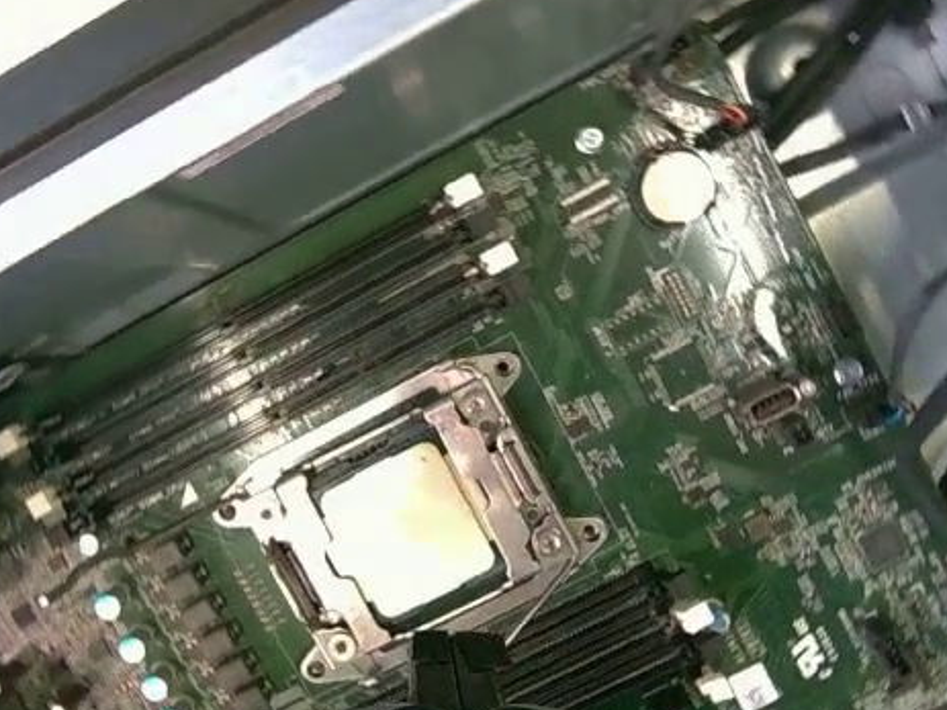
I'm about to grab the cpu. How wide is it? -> 4.3 cm
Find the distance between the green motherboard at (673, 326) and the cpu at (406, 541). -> 10.1 cm
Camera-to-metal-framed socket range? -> 23.8 cm
